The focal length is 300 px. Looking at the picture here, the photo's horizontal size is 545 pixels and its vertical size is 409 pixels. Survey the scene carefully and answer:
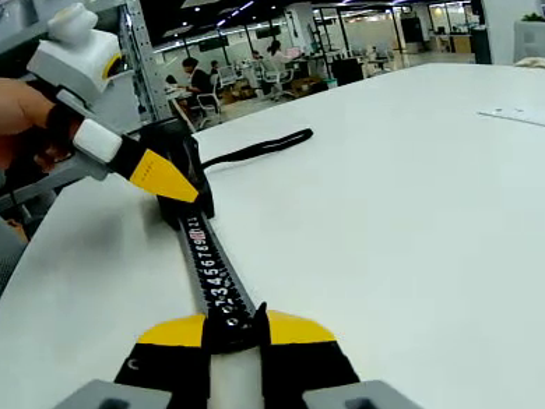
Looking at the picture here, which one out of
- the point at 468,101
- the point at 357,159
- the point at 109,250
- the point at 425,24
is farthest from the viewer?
the point at 425,24

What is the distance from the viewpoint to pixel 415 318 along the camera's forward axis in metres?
0.112

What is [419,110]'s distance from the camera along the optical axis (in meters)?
0.379

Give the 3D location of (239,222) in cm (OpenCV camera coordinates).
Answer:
(-2.5, 1.4, 22.3)

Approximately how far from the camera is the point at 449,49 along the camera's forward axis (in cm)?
452.4

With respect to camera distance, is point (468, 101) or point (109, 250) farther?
point (468, 101)

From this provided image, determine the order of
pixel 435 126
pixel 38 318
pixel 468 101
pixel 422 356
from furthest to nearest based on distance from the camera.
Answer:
pixel 468 101
pixel 435 126
pixel 38 318
pixel 422 356

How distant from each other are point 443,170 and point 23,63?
1.500m

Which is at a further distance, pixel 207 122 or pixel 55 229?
pixel 207 122

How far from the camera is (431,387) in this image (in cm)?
8.2

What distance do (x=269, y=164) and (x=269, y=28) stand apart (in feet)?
18.931

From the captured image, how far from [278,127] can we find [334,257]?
1.092 feet

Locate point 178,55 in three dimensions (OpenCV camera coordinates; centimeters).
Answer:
(-174.1, -281.8, 487.4)

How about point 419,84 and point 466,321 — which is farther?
point 419,84

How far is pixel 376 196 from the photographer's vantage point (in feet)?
0.689

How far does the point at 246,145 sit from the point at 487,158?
1.009 feet

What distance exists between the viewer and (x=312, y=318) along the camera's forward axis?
129 mm

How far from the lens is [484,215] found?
0.154 metres

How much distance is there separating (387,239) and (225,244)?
10.6cm

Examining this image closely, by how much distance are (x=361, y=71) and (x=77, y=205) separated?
15.416ft

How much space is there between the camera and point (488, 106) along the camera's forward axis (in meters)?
0.329

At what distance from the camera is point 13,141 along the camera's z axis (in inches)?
6.92

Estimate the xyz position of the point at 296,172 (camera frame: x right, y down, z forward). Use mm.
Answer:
(24, -30, 283)
